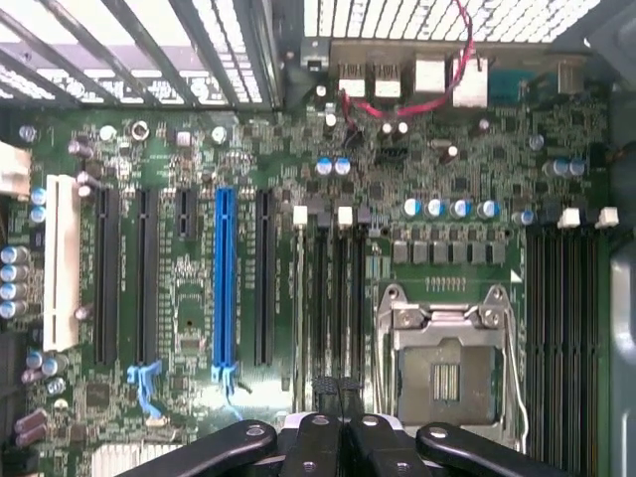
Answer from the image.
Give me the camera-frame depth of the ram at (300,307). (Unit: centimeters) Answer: 20.7 centimeters
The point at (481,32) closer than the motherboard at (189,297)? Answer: yes
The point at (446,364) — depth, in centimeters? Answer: 20.7 centimeters
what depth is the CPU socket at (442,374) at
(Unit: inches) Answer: 8.2 inches
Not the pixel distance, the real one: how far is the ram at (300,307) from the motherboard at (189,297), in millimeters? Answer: 59 millimeters
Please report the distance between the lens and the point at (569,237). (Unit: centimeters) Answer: 20.9 centimeters
